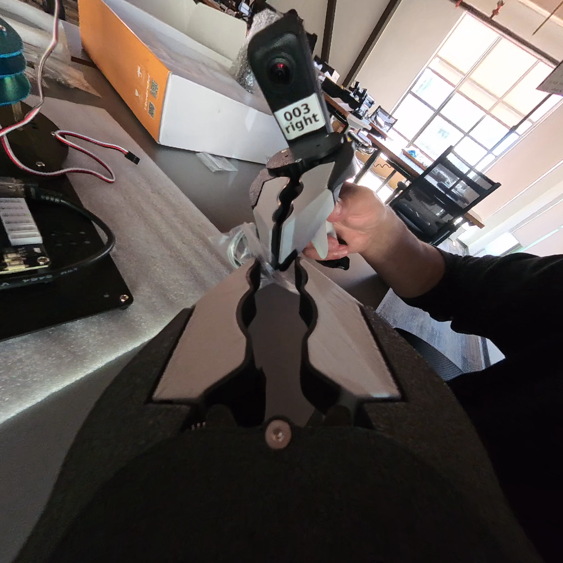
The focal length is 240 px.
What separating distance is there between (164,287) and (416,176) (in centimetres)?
226.8

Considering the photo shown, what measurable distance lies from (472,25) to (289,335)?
698.2 cm

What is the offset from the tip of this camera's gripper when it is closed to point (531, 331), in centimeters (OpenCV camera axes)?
(28.5, 7.2, 11.7)

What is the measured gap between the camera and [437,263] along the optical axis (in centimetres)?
33.5

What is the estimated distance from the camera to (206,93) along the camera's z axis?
0.32 meters

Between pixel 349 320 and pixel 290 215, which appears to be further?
pixel 290 215

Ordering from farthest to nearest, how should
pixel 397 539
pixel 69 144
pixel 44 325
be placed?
pixel 69 144, pixel 44 325, pixel 397 539

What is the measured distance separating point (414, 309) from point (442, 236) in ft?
2.14

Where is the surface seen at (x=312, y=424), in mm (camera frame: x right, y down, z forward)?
(24, 114, 189)

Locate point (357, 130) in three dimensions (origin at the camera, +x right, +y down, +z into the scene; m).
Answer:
(1.198, -2.362, 3.705)

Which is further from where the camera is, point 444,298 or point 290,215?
point 444,298

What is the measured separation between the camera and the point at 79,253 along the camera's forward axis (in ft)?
0.55

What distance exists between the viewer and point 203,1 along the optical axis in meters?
2.58

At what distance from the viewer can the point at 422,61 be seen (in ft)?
15.44

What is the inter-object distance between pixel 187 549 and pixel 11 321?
15.9 cm

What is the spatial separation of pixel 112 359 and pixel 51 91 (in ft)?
1.16

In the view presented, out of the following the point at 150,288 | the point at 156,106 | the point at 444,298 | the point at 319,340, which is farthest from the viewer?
the point at 444,298

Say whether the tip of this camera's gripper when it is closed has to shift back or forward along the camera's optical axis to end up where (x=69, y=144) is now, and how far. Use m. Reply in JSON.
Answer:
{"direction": "forward", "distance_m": 0.072}

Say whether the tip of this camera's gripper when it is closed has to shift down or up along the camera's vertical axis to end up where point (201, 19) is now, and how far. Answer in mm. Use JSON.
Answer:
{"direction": "up", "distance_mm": 698}

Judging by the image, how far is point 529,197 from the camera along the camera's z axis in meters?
4.49

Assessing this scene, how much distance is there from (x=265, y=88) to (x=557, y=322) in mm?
369

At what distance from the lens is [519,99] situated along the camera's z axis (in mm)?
4203

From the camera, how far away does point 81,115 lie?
0.913 feet

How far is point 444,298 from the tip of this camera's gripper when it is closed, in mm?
303

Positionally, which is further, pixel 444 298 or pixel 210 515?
pixel 444 298

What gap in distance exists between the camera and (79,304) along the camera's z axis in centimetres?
14.8

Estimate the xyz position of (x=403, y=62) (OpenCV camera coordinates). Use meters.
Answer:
(2.514, -4.489, 4.851)
